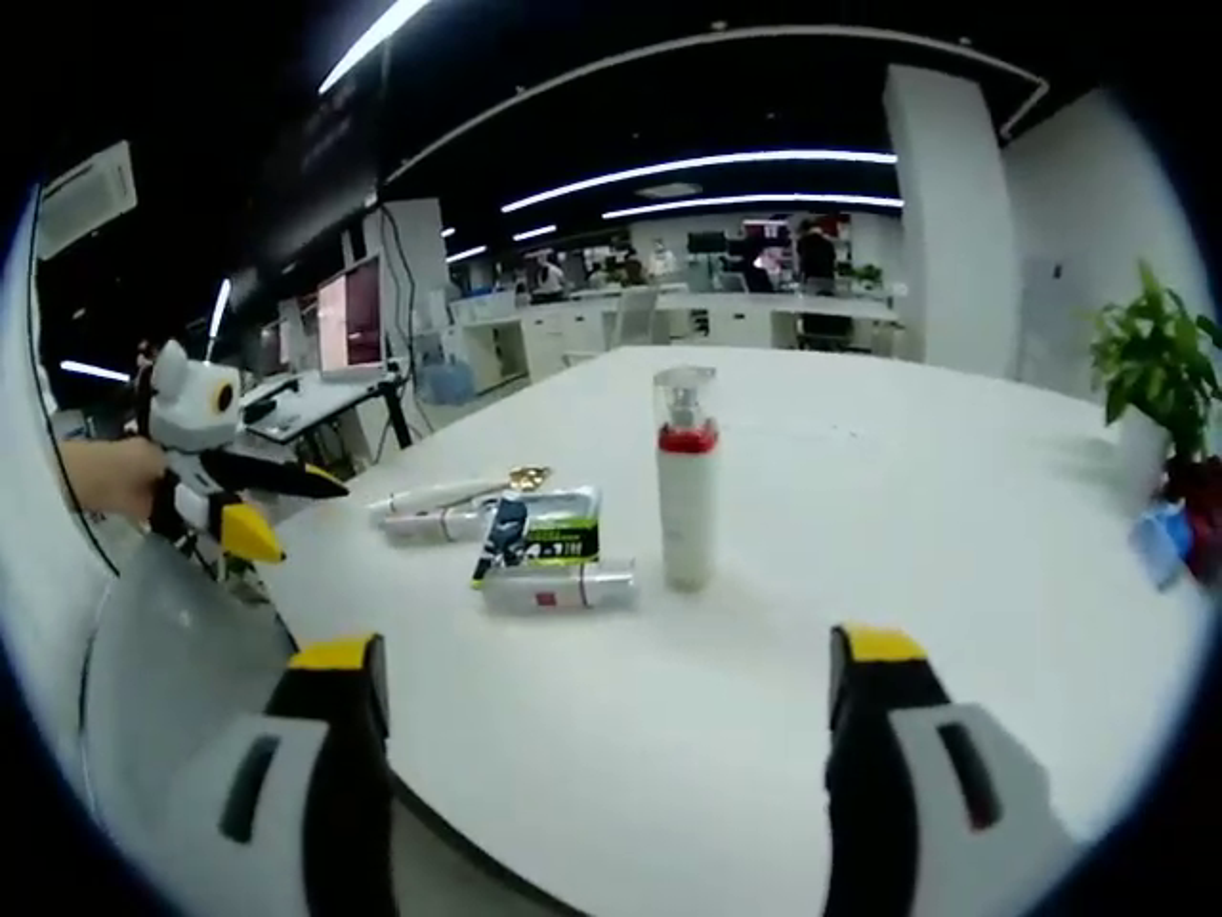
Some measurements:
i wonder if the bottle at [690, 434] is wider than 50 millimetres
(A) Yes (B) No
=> (B)
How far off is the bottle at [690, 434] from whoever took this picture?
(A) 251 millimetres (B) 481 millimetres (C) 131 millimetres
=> (A)
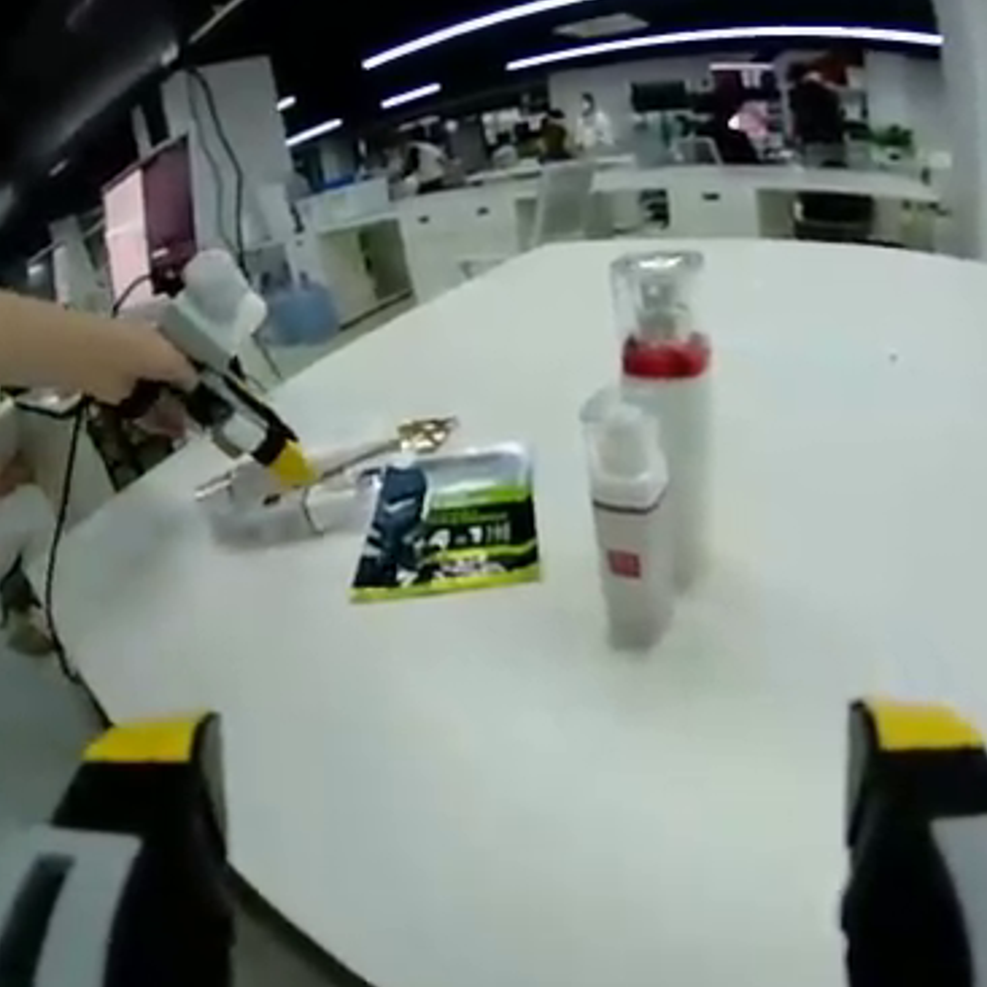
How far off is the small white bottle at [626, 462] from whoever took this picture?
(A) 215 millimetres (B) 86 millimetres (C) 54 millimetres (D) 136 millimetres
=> (A)
